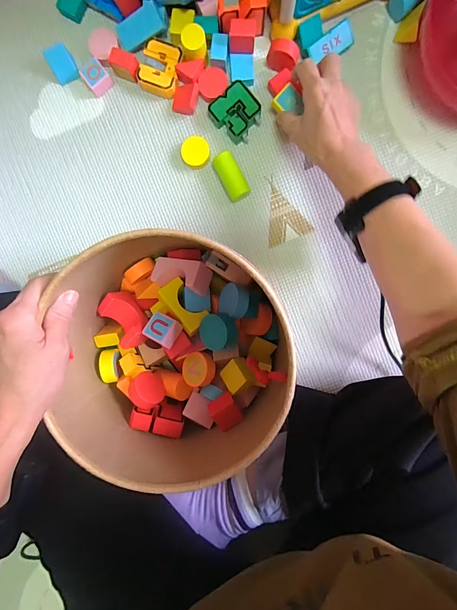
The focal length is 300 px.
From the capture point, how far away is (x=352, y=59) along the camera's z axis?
410mm

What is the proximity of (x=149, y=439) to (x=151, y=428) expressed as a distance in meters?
0.01

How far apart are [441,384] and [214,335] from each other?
0.649 feet

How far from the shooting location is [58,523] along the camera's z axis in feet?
1.29

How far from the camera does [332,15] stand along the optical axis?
0.39 m

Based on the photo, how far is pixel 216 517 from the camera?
42.0 centimetres

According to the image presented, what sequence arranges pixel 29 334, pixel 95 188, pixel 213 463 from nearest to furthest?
pixel 29 334, pixel 213 463, pixel 95 188

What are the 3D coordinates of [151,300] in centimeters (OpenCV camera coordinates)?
(-9.8, -0.6, 38.4)

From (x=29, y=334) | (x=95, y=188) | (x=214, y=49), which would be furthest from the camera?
(x=95, y=188)

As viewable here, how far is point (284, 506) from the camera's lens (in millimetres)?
396

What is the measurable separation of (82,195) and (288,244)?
316 millimetres

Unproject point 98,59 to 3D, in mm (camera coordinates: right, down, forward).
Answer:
(-176, -332, 411)

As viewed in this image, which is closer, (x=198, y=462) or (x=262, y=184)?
(x=198, y=462)

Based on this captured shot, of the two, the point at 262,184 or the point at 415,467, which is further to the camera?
the point at 262,184

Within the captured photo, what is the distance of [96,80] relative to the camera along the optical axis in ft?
1.37

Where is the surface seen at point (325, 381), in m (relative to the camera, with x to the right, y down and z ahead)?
(0.143, 0.113, 0.449)

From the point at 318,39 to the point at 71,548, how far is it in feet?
2.42

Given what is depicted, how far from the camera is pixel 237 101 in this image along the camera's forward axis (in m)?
0.40

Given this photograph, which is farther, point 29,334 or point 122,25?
point 122,25

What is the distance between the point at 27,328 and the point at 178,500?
330mm

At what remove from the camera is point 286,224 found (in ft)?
1.42

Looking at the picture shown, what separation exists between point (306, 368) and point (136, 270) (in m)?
0.28

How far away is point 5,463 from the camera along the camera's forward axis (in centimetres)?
22.1
